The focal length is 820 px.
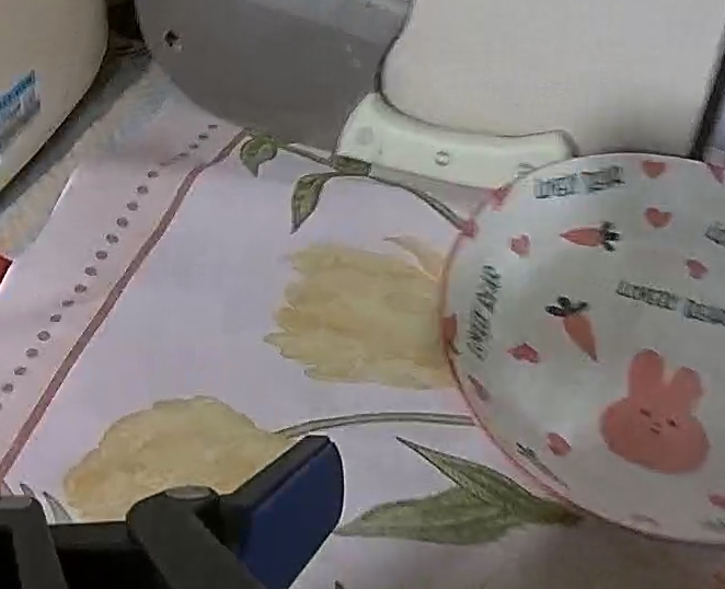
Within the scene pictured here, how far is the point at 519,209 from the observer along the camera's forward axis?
0.358m

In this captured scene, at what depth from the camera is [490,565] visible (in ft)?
0.908

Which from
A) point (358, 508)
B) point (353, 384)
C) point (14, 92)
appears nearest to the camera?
point (358, 508)

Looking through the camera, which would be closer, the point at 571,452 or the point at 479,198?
the point at 571,452

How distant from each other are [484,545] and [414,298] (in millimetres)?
117

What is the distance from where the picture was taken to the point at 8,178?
382 millimetres

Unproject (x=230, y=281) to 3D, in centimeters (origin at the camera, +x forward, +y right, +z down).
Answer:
(36.0, -5.9, -0.5)

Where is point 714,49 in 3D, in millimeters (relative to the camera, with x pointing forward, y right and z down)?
(335, 157, -112)

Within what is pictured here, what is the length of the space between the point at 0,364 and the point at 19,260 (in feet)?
0.193

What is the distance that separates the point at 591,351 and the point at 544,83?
135 mm

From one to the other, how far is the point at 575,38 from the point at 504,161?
68mm

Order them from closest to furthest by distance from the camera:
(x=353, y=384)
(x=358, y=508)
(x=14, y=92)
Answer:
(x=358, y=508)
(x=353, y=384)
(x=14, y=92)

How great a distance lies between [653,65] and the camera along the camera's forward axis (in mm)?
351

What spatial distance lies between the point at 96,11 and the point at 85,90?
0.044 meters

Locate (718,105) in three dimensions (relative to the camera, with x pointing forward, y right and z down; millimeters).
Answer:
(355, 167, -91)

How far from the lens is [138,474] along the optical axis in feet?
0.986

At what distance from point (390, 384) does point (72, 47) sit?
0.241 metres

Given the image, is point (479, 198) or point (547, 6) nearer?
point (547, 6)

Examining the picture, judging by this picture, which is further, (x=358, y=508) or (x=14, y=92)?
(x=14, y=92)

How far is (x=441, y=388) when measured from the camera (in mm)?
326

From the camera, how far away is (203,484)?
11.76 inches

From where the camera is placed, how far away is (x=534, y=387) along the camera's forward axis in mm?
317

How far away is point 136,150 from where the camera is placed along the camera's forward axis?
1.356 ft
